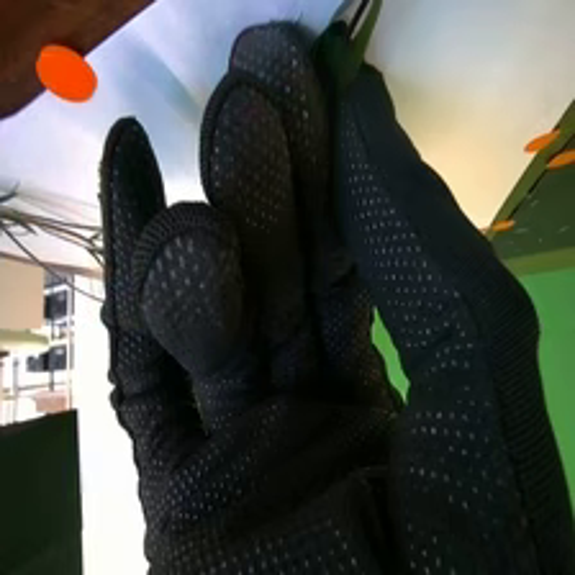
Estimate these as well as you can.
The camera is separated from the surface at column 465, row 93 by 121 mm.
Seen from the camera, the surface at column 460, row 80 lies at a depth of 115 mm.
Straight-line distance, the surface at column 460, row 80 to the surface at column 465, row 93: 7 mm.
